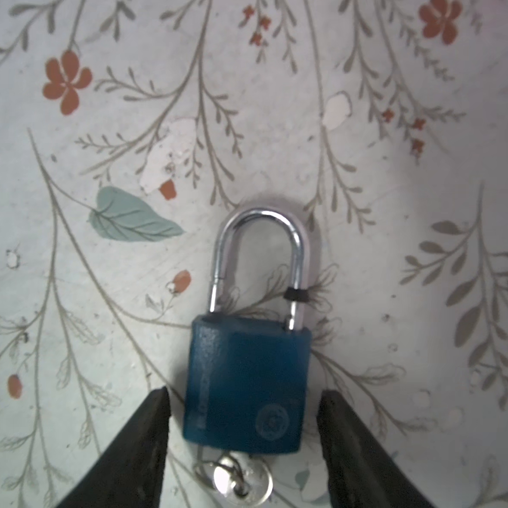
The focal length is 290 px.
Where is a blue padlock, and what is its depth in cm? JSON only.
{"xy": [249, 356], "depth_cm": 8.7}
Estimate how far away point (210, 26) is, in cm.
9.7
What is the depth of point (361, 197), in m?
0.10
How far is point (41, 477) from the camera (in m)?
0.11
